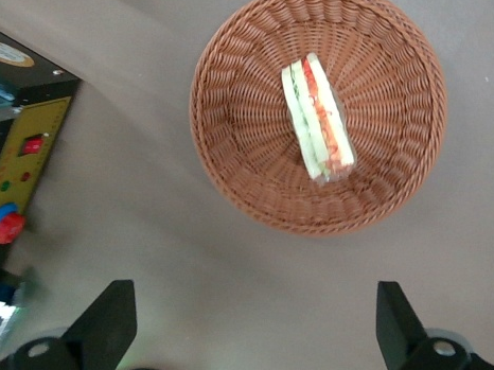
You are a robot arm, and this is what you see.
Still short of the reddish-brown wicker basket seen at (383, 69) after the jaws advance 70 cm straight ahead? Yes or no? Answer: no
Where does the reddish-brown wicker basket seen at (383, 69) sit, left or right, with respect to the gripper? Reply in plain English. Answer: Measured against the claw, the reddish-brown wicker basket seen at (383, 69) lies right.
